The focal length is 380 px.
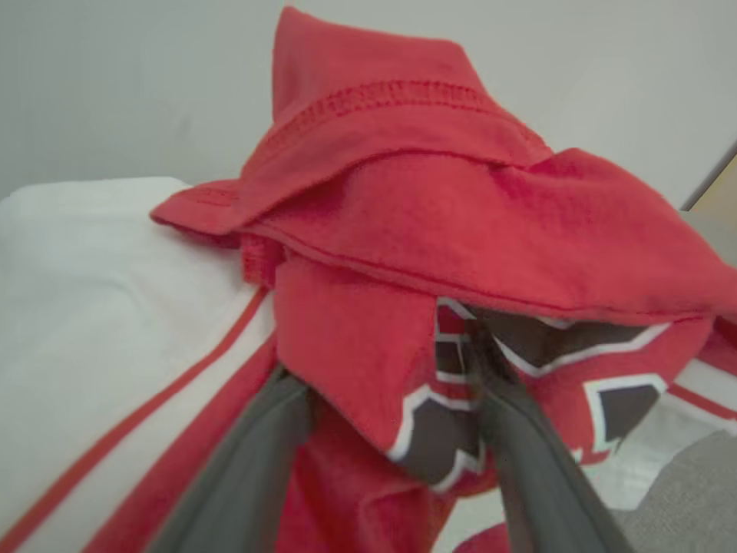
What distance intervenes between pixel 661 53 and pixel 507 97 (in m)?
0.22

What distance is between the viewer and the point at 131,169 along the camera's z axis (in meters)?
0.33

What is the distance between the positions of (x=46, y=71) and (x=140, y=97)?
0.06 meters

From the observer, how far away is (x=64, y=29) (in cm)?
25.4

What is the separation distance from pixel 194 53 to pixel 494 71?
0.28 meters

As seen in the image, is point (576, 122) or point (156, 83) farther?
point (576, 122)

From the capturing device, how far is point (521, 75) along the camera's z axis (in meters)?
0.40

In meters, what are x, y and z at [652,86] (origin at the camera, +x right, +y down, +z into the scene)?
(0.362, -0.245, 0.456)

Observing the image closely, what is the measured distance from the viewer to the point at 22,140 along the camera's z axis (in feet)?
0.93

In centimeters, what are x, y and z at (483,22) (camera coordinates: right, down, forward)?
(10.5, -23.5, 35.1)

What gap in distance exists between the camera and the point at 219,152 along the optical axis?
0.34m

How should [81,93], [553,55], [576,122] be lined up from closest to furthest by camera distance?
1. [81,93]
2. [553,55]
3. [576,122]

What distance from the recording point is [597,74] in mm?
425

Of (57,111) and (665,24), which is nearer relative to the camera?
(57,111)

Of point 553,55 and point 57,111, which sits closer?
point 57,111

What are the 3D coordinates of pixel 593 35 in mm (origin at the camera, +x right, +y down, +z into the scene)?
(239, -258, 391)

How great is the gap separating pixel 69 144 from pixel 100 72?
60 mm

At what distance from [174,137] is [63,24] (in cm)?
9.2

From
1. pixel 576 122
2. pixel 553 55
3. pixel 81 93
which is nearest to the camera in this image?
pixel 81 93

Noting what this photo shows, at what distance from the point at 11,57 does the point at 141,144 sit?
0.09 m

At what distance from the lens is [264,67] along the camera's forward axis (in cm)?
31.5

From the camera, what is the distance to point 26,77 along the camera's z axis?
26.1cm

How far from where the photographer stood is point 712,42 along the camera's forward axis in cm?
44.0
